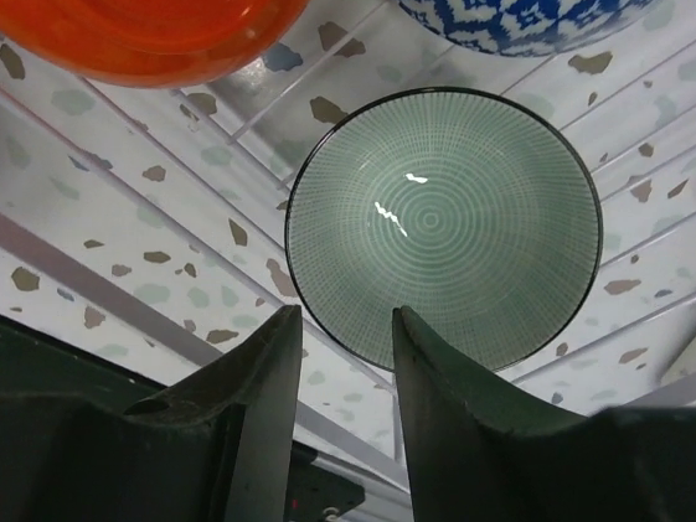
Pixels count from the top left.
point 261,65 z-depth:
205 mm
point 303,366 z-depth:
328 mm
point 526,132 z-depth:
162 mm
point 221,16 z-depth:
109 mm
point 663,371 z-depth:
360 mm
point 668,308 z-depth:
311 mm
